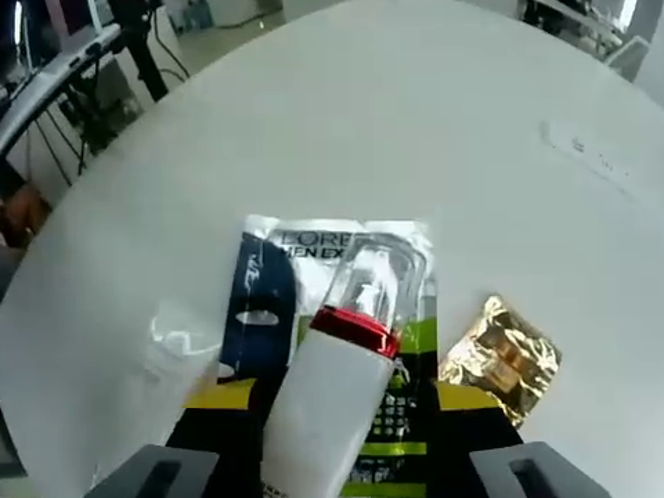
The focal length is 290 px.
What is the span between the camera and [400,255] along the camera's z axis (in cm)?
17.0

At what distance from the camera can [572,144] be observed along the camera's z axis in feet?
0.716

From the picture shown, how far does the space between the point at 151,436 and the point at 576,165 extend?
0.406 metres

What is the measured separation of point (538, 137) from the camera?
0.730 ft

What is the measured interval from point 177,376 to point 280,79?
0.311m

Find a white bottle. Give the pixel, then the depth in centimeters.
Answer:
(317,440), 9.2 centimeters

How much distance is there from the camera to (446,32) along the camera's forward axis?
36.8 cm

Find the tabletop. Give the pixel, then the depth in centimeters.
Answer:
(569,212), 17.8 centimeters

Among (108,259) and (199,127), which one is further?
(199,127)

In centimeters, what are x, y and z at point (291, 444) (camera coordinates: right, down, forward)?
(-1.6, 7.4, 9.2)

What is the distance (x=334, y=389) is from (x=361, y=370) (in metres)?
0.013

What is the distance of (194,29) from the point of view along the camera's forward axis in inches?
101.72

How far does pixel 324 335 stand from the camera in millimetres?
113

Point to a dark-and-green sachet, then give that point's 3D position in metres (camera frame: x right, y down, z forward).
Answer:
(317, 293), at (-0.008, 0.025, 0.162)

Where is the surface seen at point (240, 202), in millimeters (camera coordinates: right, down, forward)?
(-67, -34, 204)

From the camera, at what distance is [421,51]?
12.52 inches

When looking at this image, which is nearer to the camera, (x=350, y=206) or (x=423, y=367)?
(x=423, y=367)

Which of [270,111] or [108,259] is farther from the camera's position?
[270,111]

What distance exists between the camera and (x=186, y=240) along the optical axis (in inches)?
7.59

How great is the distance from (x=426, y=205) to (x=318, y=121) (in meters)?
0.126
